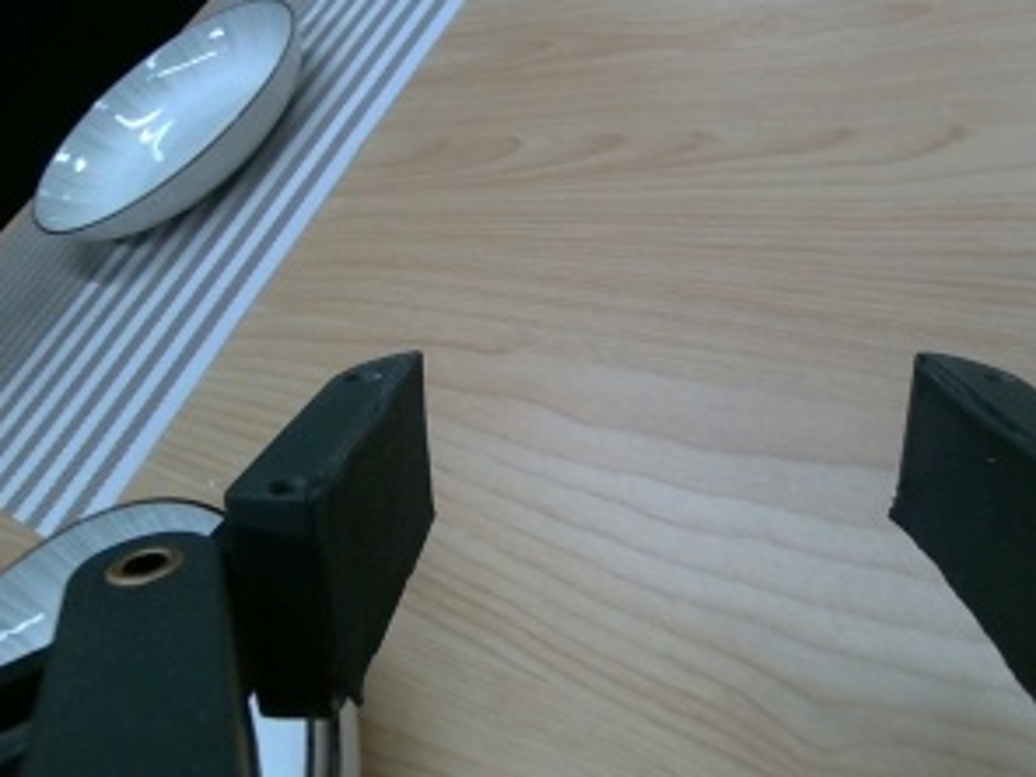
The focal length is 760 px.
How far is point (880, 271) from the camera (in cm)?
20.5
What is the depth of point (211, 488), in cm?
27.3
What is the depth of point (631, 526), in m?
0.196
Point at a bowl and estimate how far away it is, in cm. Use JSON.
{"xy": [187, 117], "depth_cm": 46.8}
